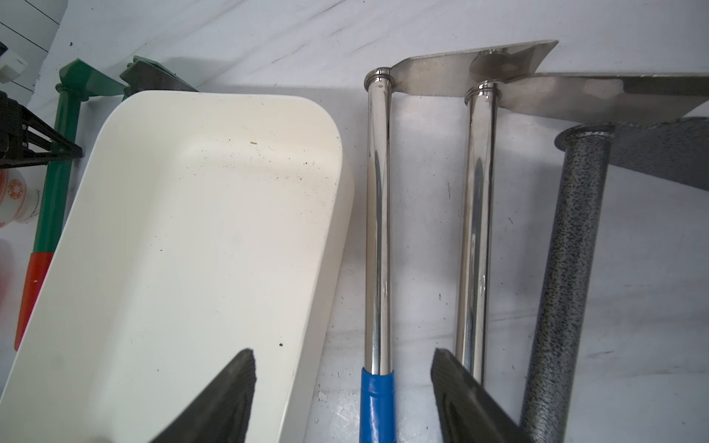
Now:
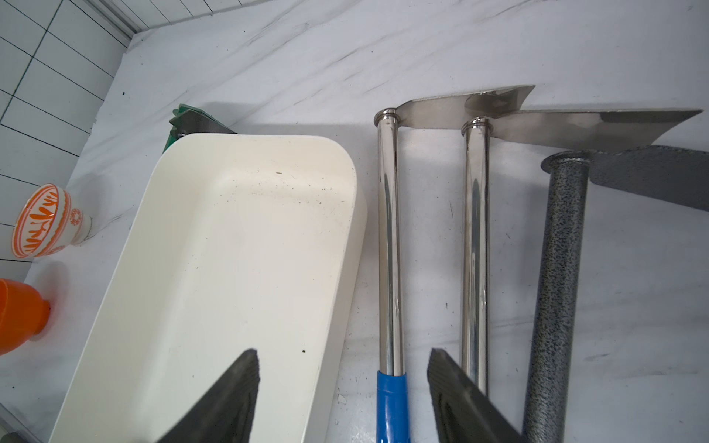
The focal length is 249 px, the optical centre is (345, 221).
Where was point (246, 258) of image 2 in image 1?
[216, 240]
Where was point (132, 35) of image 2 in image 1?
out of view
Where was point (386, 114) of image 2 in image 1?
[378, 75]
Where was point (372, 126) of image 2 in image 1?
[361, 91]
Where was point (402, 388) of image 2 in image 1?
[389, 387]
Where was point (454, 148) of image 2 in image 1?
[455, 119]
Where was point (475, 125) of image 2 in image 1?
[482, 91]
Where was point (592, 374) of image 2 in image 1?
[594, 373]
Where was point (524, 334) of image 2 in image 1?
[523, 329]
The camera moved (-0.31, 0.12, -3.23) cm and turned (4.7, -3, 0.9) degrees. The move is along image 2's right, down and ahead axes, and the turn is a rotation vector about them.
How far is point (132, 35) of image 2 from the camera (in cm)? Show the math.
In image 1: out of view, so can't triangulate
Depth by eye ~ 59.6 cm
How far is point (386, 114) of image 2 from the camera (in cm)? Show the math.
In image 1: (378, 75)
Lens distortion: small, but non-square pixels can throw off triangulation
Depth by eye ~ 26.8 cm
